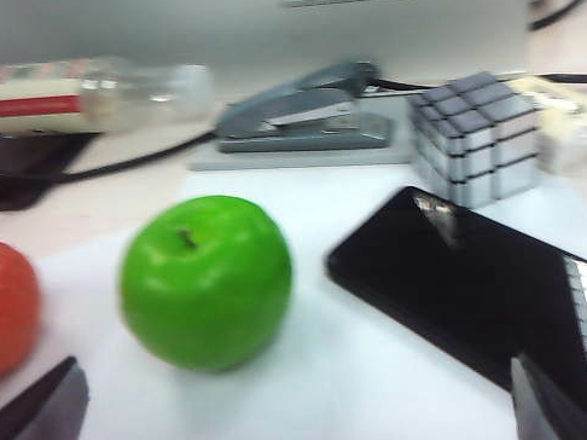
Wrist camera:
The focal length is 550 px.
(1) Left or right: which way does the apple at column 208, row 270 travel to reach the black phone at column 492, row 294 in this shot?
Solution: right
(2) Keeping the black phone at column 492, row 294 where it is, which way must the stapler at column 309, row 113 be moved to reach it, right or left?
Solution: right
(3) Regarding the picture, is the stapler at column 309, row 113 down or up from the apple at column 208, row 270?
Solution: up
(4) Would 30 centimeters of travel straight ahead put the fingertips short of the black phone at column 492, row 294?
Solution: no
